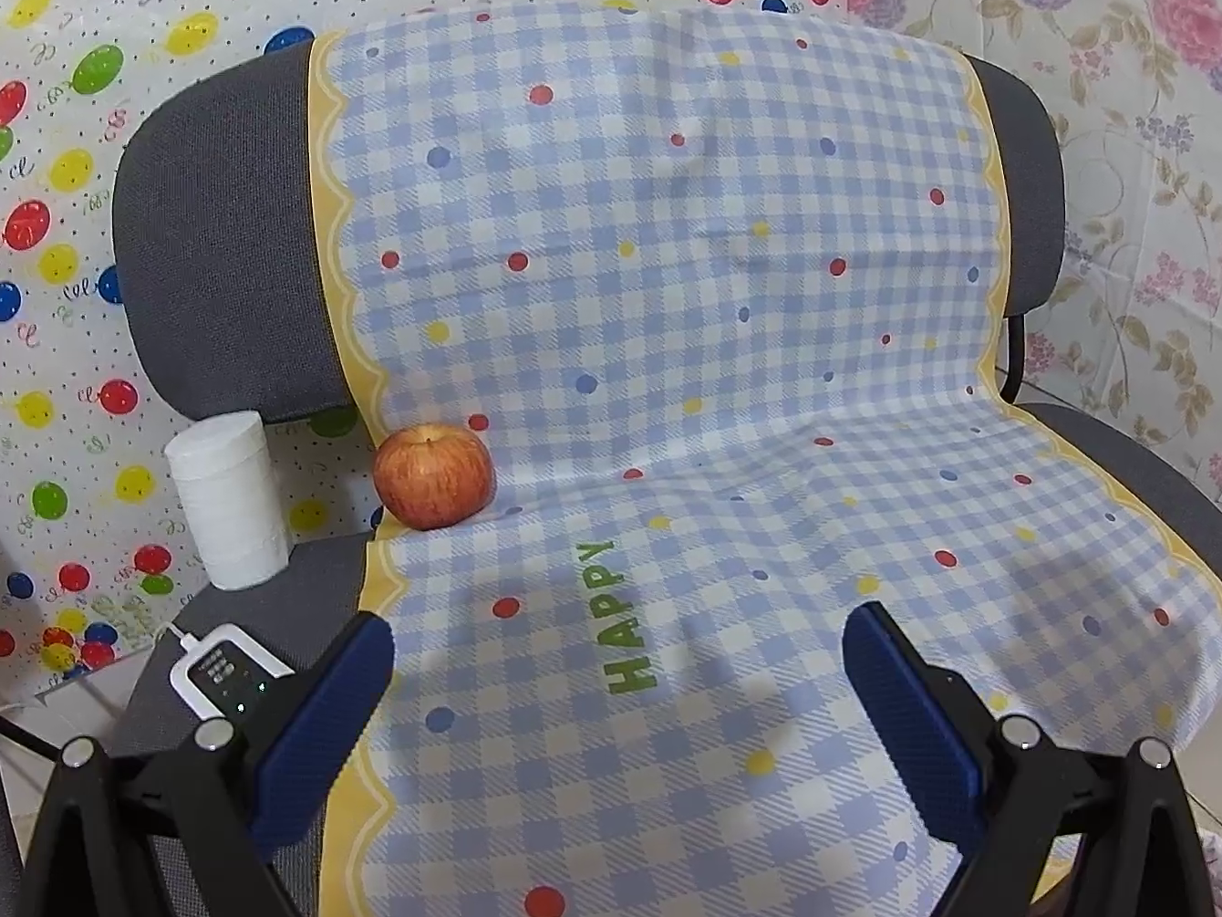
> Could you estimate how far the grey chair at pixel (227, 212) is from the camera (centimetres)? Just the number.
28.6
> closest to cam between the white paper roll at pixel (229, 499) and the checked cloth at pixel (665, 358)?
white paper roll
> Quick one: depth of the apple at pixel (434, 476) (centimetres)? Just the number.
34.8
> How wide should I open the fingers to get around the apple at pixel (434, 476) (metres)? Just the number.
0.083
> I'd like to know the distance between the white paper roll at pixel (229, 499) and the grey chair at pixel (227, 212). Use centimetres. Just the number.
19.4
